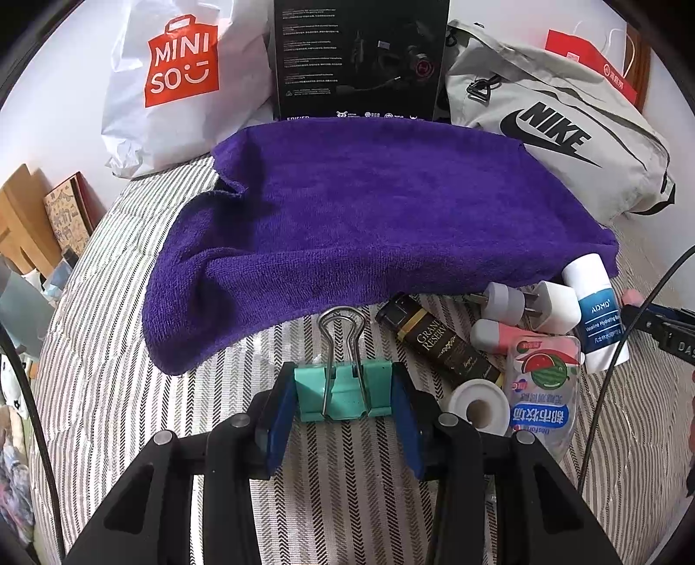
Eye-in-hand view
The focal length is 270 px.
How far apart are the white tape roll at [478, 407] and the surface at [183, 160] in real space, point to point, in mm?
About 372 millimeters
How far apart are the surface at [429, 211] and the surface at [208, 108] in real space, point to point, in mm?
About 253 millimeters
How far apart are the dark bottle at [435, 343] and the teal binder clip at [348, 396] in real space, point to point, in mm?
About 50 millimeters
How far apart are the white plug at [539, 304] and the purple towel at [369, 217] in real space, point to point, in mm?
About 129 millimeters
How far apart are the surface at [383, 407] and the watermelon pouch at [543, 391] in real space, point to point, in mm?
About 73 millimeters
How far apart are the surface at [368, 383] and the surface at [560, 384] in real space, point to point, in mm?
About 87 millimeters
